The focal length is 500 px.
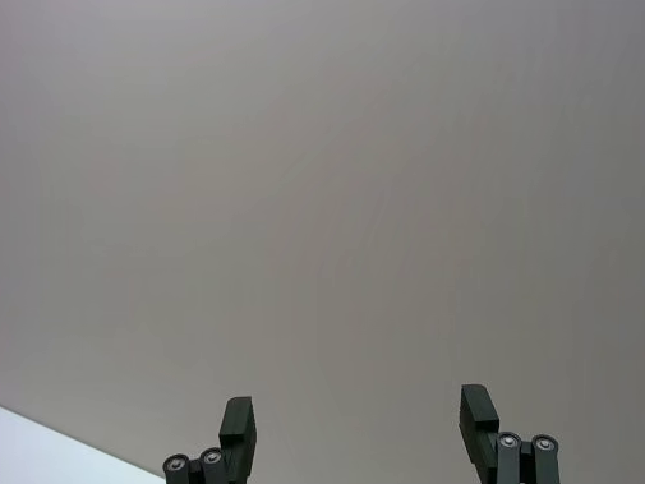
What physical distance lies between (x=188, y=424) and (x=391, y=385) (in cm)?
25.0

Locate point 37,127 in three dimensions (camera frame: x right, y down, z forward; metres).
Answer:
(-0.347, -0.140, 0.632)

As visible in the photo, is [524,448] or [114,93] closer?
[524,448]

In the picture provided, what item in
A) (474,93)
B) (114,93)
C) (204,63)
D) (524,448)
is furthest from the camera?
(114,93)

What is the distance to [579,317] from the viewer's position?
1.091 ft

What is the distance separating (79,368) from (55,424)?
10.2cm

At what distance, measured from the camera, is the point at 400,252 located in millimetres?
400

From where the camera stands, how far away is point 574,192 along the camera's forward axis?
1.084ft

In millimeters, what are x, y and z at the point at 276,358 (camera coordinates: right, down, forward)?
(-43, 110, 473)

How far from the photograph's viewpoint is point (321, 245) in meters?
0.439

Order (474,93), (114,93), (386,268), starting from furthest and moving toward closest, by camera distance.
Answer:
(114,93)
(386,268)
(474,93)

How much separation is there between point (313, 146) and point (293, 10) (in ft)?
0.384

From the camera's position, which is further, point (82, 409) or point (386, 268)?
point (82, 409)

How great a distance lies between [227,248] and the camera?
49.4cm

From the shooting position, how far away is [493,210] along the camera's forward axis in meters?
0.359

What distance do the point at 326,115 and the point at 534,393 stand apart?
0.273m

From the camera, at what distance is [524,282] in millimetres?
350

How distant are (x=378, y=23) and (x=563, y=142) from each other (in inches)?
6.71

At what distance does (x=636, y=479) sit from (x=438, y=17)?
35.2cm

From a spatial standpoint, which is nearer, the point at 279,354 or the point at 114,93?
the point at 279,354

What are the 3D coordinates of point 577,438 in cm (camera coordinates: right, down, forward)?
(17.8, 13.7, 33.6)

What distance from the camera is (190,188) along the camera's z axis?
1.680ft

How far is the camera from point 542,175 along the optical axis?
13.41 inches
